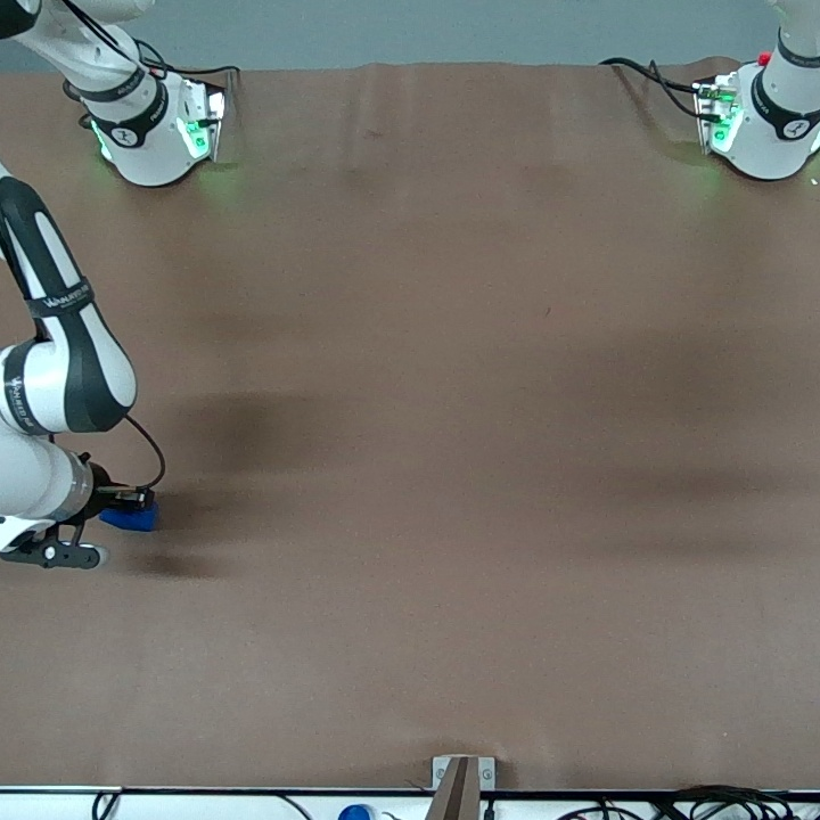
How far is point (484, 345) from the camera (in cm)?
117.8
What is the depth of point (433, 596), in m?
1.045
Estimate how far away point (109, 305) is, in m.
1.222
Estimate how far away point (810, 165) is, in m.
1.276
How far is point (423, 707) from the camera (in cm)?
99.3
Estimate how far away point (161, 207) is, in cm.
128.7
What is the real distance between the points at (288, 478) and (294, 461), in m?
0.027
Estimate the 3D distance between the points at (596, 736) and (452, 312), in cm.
64.9
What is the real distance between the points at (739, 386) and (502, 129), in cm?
59.9
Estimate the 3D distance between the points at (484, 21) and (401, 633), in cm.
215.8
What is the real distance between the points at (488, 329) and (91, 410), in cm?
61.6
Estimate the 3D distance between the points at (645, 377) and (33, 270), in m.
0.826
